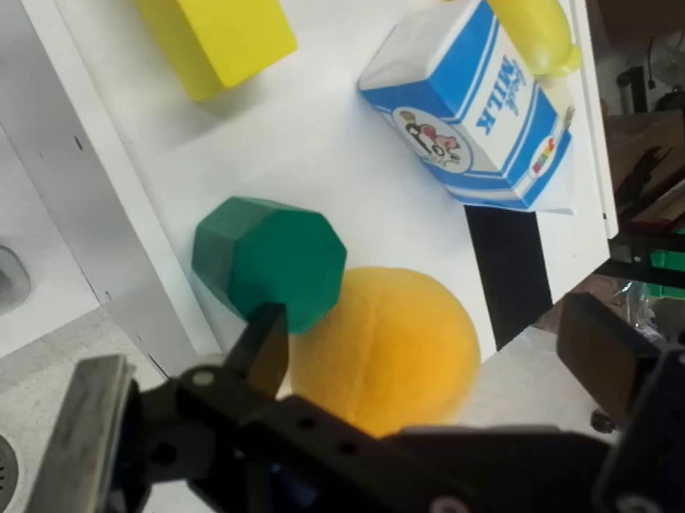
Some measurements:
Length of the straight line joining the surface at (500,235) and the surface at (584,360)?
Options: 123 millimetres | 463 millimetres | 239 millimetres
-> 123 millimetres
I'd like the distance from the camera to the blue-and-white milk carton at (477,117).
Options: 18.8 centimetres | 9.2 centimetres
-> 18.8 centimetres
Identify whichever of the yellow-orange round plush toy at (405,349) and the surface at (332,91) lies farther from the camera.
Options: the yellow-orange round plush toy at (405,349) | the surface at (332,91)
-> the surface at (332,91)
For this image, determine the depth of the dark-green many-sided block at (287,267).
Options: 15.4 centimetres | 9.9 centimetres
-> 15.4 centimetres
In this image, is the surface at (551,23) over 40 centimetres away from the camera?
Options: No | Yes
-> No
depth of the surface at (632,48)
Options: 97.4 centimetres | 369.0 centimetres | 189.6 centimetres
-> 189.6 centimetres
